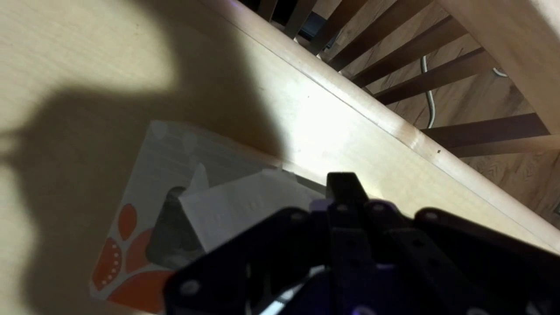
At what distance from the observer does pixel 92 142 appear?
306 millimetres

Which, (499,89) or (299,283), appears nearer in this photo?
(299,283)

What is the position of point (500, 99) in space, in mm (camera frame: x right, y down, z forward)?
(847, -230, 1249)

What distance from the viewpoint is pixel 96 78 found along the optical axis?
0.301m

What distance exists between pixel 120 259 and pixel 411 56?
361 millimetres

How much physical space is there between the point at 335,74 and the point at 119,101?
214mm

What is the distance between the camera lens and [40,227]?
1.014 feet

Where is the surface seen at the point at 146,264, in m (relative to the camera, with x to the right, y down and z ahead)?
(-0.087, 0.068, 0.206)

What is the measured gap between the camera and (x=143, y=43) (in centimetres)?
30.3

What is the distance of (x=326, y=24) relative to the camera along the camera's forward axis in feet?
1.408

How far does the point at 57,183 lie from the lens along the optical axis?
30.7 centimetres

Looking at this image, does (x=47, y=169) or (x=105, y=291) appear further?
(x=47, y=169)

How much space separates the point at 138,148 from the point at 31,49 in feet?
0.414

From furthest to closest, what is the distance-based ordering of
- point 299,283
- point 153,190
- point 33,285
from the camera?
point 33,285 → point 153,190 → point 299,283

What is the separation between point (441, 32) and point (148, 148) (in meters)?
0.297

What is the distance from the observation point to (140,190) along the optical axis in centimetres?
20.0

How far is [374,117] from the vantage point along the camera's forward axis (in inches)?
13.48

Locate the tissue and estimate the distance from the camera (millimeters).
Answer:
(245, 204), 183 millimeters
